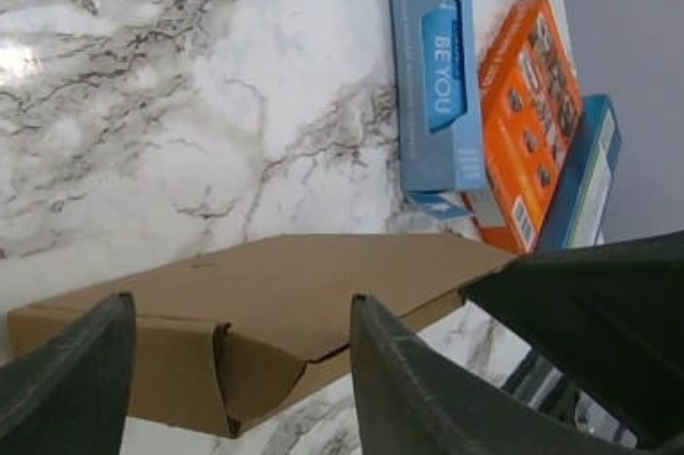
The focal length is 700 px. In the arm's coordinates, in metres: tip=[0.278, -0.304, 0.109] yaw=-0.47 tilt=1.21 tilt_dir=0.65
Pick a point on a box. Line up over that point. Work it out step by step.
Box: pixel (241, 323)
Going straight down, the gripper lands at: (32, 313)
Gap right in the image ≈ 0.016 m
Gap up in the image ≈ -0.002 m
Image right, in the arm's axes = (cos(yaw), sin(yaw)) = (cos(-0.47), sin(-0.47)) = (0.892, -0.453)
Image up, in the arm's axes = (-sin(yaw), cos(yaw)) = (0.453, 0.892)
Move = gap right × image right + gap up × image up = 0.016 × (0.892, -0.453) + (-0.002) × (0.453, 0.892) = (0.013, -0.009) m
New position = tip + move = (0.278, -0.304) + (0.013, -0.009) = (0.291, -0.313) m
Distance to move = √(0.013² + (-0.009)²) = 0.016 m
Lined up to begin with (within 0.02 m)? 0.016 < 0.02, so yes
